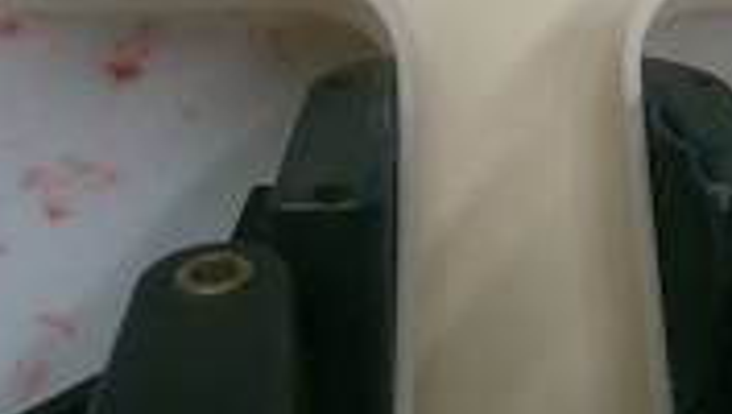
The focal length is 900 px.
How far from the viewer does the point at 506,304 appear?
9.6 centimetres

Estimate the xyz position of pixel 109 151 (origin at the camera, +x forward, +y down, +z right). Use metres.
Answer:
(0.127, -0.008, -0.035)

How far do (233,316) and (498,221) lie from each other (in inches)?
1.81

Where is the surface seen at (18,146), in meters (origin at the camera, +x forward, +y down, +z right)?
(0.128, -0.008, -0.047)

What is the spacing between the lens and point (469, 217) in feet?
0.32

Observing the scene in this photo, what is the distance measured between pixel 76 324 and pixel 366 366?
68mm

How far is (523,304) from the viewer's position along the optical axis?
9.6 centimetres

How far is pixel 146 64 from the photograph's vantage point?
12.8 centimetres

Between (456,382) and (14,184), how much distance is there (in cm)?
6.9

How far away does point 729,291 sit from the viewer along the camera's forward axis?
68mm

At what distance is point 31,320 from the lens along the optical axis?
12.6 cm

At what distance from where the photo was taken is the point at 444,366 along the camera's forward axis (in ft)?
0.31

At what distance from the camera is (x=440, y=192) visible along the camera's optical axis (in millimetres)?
100

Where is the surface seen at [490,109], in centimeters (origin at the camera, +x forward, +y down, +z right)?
(10.2, -1.1, 1.4)

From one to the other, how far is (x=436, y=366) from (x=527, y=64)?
0.04 metres

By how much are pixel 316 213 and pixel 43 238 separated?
0.07 m

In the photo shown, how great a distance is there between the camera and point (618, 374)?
0.09 m
